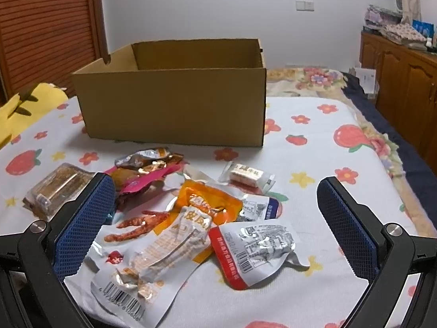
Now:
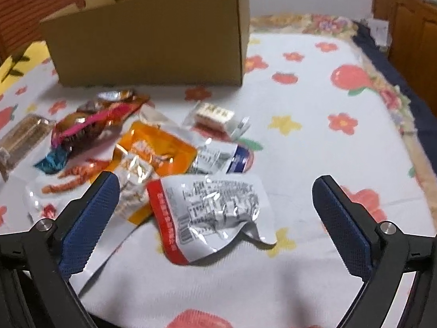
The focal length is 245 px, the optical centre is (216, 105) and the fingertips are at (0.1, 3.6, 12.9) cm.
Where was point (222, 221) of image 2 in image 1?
[272, 254]
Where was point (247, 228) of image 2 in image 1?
[289, 257]
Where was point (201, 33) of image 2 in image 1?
[233, 105]
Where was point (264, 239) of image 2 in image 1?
[302, 263]
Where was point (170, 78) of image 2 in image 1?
[198, 139]
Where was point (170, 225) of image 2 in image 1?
[230, 261]
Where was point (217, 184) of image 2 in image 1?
[263, 228]
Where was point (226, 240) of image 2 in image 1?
[275, 267]
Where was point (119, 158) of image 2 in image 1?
[179, 211]
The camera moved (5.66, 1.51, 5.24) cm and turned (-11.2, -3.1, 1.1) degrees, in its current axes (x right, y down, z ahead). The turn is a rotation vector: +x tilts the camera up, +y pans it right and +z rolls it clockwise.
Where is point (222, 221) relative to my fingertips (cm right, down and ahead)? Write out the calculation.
Match in image 1: (272, 254)
Lens distortion: too large to triangulate
Depth by eye ≈ 14.5 cm
Right of the camera ≈ 0.4 cm
Down from the camera ≈ 7.5 cm
From the fingertips = (right, down, depth) - fingertips = (0.4, 7.5, 14.5) - (0.1, 3.6, 12.9) = (0.3, 3.9, 1.6) cm
Between the fingers? no
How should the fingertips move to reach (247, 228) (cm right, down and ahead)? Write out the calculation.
Match in image 1: (289, 257)
Lens distortion: too large to triangulate
Depth by eye ≈ 14.7 cm
Right of the camera ≈ 2.1 cm
Down from the camera ≈ 8.2 cm
From the fingertips = (right, down, depth) - fingertips = (2.1, 8.2, 14.7) - (0.1, 3.6, 12.9) = (2.0, 4.6, 1.8) cm
Between the fingers? no
